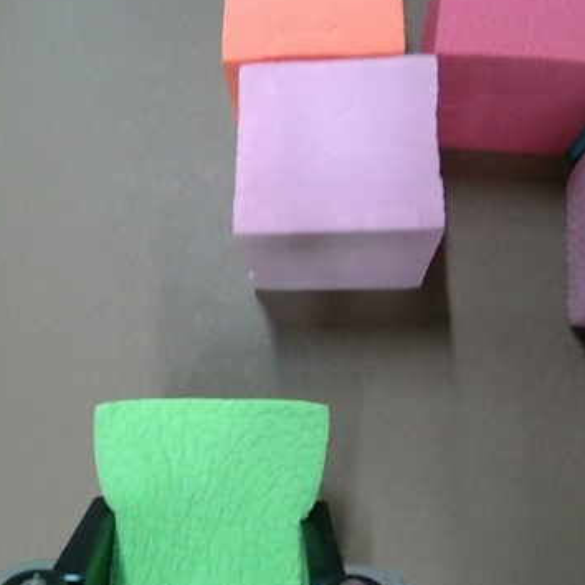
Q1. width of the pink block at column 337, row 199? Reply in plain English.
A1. A gripper closing on the pink block at column 337, row 199 needs an opening of about 6.1cm.

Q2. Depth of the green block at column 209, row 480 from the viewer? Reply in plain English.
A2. The green block at column 209, row 480 has a depth from the camera of 15.2cm.

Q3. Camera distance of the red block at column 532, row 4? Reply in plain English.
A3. The red block at column 532, row 4 has a depth from the camera of 20.2cm.

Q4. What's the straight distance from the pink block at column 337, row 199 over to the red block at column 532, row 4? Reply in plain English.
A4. The Euclidean distance from the pink block at column 337, row 199 to the red block at column 532, row 4 measures 9.1cm.

